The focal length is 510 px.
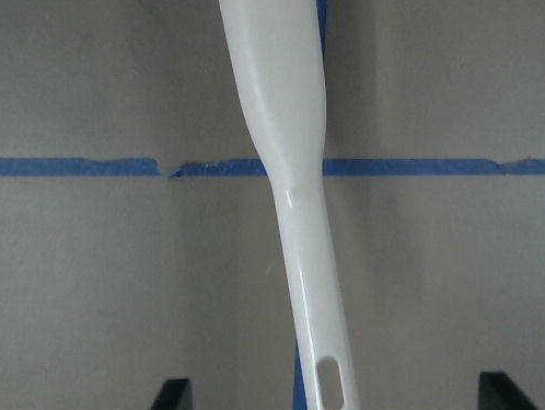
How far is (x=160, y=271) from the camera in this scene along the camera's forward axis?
296 mm

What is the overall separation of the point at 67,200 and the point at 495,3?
247 mm

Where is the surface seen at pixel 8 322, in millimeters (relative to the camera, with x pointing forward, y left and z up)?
(301, 154, -69)

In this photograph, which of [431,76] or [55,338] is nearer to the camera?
[431,76]

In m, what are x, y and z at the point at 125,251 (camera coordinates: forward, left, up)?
(0.291, 0.083, -0.026)

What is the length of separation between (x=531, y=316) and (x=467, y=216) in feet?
0.290

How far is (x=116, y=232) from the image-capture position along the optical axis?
28.7cm

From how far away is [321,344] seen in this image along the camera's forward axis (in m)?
0.227

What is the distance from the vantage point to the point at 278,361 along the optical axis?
0.322 m

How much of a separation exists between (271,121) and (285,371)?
0.178m

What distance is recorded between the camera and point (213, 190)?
28.1 cm

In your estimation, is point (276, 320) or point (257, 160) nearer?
point (257, 160)

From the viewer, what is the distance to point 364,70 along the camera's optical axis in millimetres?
262

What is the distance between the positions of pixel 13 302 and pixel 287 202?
179 millimetres

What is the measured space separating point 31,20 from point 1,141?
0.063 meters

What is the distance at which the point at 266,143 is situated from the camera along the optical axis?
22.2 cm

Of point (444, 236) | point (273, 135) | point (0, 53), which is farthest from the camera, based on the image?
point (444, 236)

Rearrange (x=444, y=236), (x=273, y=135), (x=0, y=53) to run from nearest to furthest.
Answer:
(x=273, y=135) → (x=0, y=53) → (x=444, y=236)

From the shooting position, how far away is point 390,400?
0.338m

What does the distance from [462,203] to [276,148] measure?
0.132 m

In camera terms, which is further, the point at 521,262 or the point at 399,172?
the point at 521,262

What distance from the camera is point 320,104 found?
21.7 centimetres

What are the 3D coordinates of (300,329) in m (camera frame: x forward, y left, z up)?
(0.230, -0.013, -0.056)
